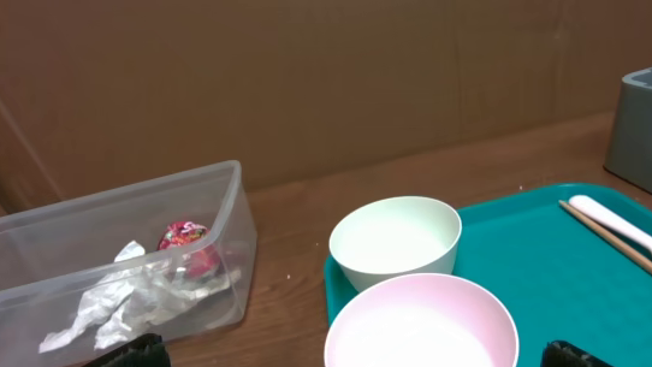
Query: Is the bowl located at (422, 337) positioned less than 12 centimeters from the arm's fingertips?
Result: no
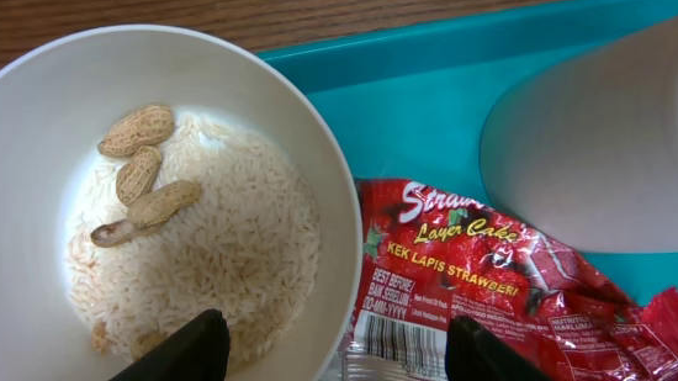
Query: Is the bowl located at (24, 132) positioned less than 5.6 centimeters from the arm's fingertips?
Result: no
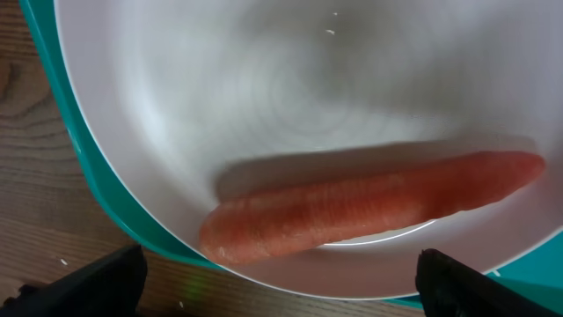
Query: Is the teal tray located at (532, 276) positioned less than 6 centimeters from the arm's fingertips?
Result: no
